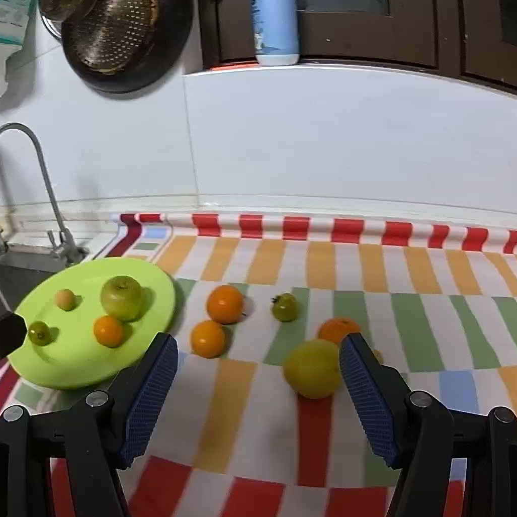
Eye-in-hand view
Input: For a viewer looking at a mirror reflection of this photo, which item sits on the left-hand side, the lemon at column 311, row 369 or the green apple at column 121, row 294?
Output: the lemon
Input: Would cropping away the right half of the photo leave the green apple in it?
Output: yes
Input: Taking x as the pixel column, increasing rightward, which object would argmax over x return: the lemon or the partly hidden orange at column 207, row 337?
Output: the lemon
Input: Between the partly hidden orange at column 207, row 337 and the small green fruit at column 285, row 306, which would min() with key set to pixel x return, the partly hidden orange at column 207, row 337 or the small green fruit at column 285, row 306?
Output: the partly hidden orange
